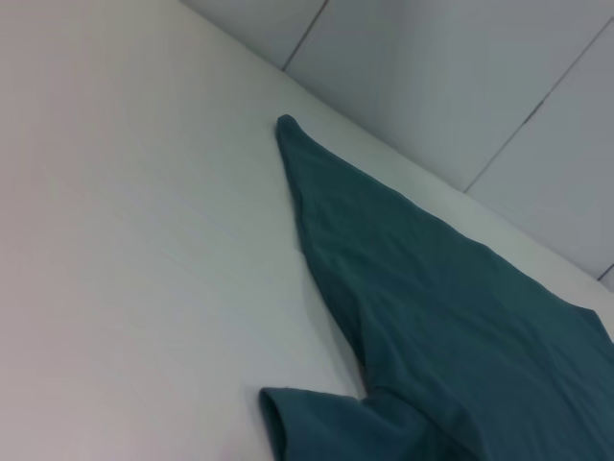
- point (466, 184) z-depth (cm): 106.6
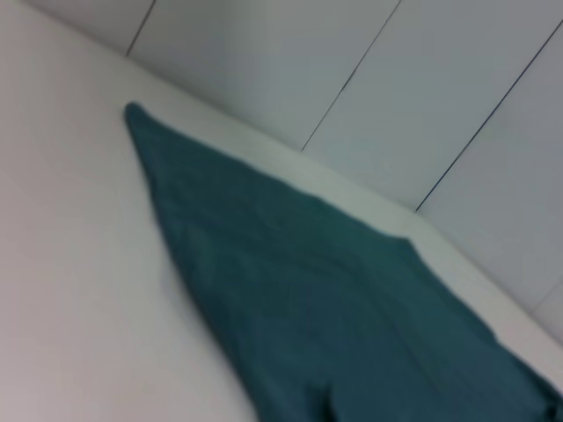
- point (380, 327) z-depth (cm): 53.5
